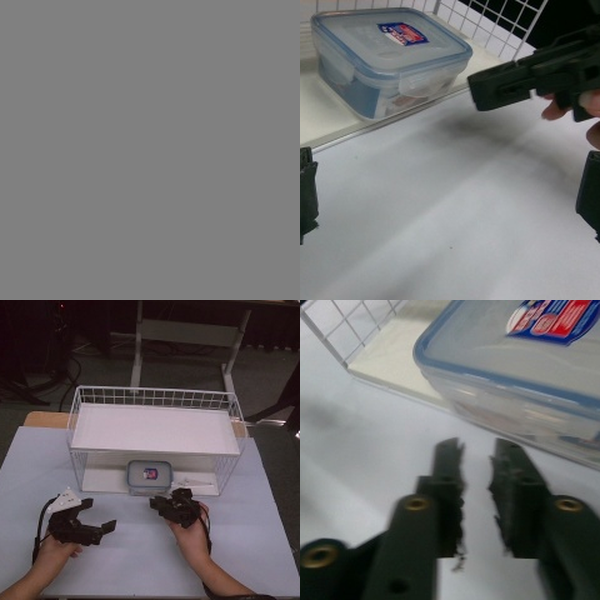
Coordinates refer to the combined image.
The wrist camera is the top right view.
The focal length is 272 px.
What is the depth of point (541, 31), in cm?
61.0
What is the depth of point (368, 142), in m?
0.225
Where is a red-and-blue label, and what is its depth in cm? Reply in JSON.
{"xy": [403, 33], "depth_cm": 23.2}
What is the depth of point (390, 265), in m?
0.162
